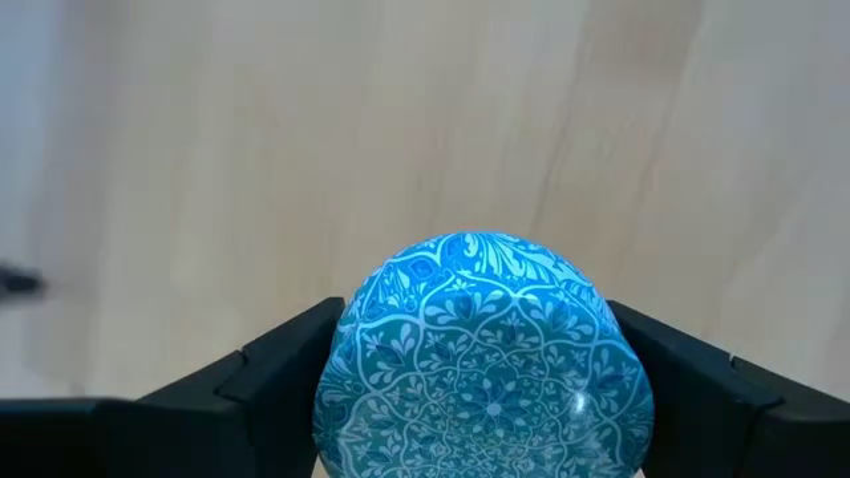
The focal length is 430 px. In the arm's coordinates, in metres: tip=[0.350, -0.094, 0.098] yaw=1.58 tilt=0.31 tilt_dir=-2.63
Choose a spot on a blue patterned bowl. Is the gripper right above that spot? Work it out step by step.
Blue patterned bowl: at (485, 384)
Going straight down, the gripper lands at: (468, 318)
Gap right in the image ≈ 0.005 m
Gap up in the image ≈ -0.003 m
Image right, in the arm's axes = (cos(yaw), sin(yaw)) = (cos(1.58), sin(1.58)) = (-0.009, 1.000)
Image up, in the arm's axes = (-sin(yaw), cos(yaw)) = (-1.000, -0.009)
Move = gap right × image right + gap up × image up = 0.005 × (-0.009, 1.000) + (-0.003) × (-1.000, -0.009) = (0.003, 0.005) m
New position = tip + move = (0.350, -0.094) + (0.003, 0.005) = (0.353, -0.089) m
Length of the move = √(0.003² + 0.005²) = 0.006 m
Lined up (within 0.02 m)? 0.006 < 0.02, so yes
